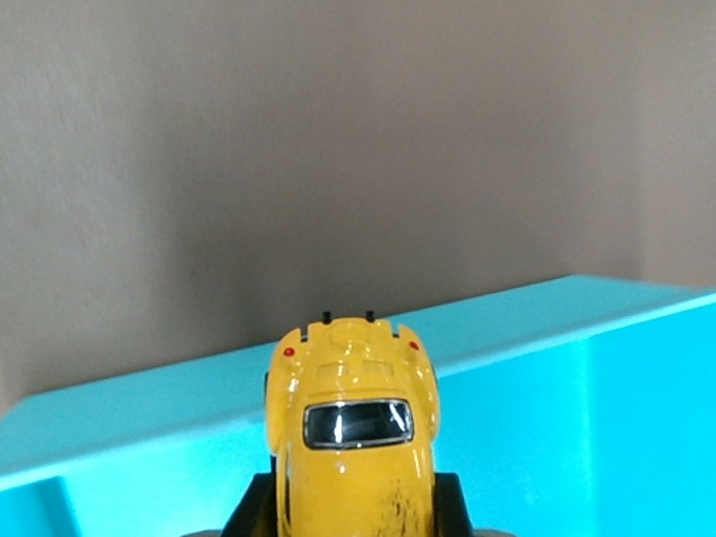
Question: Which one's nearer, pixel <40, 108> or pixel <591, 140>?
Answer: Pixel <40, 108>

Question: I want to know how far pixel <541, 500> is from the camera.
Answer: 33.4 cm

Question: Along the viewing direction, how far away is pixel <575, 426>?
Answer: 33.4 cm

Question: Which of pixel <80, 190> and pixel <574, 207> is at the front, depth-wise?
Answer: Pixel <80, 190>

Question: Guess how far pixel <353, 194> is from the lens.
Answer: 27.3 cm

